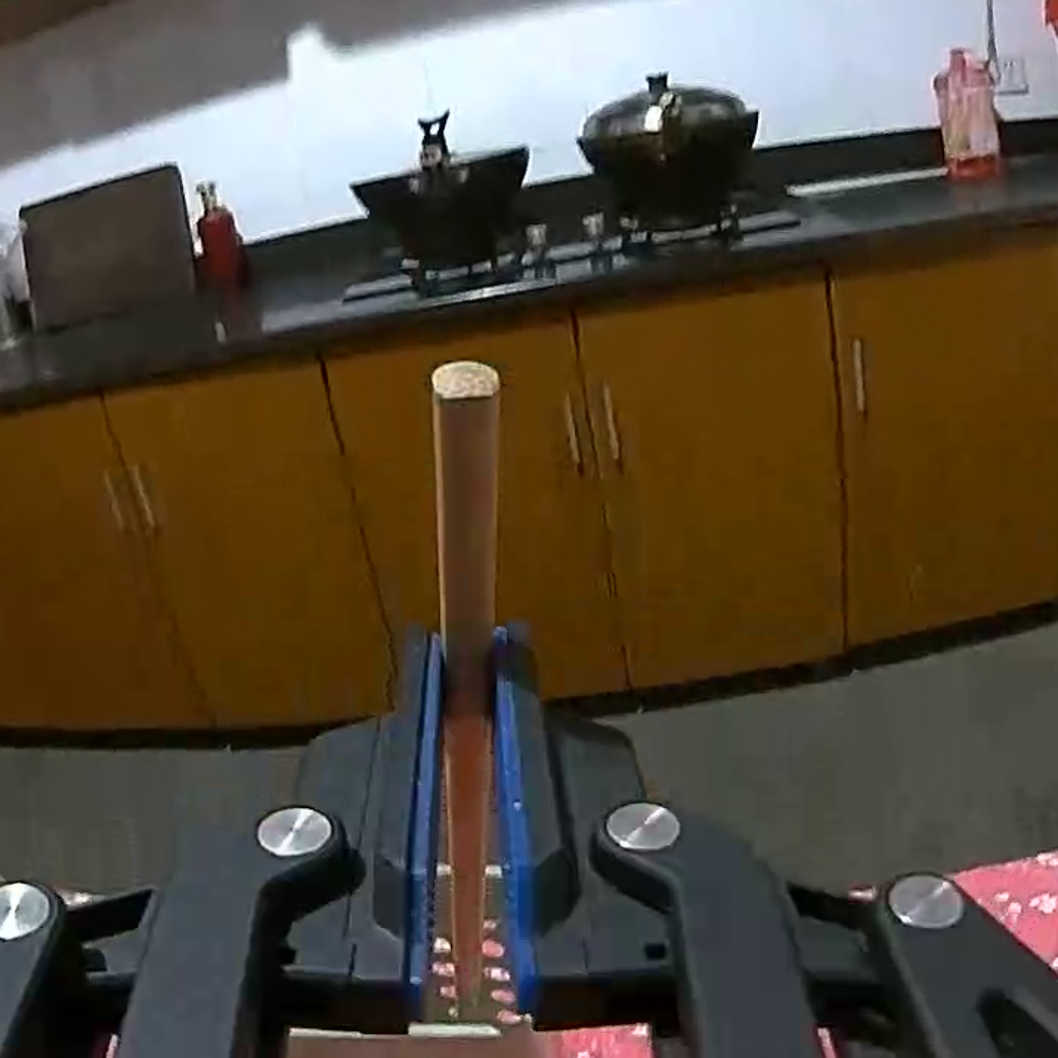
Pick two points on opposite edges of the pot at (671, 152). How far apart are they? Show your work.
True size ≈ 28.7 cm
Edge pixels: (582, 131), (745, 176)
Size in pixels = √((745 − 582)² + (176 − 131)²) = 169 px
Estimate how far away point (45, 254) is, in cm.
188.2
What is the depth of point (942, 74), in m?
1.56
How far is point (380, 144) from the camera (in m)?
1.81
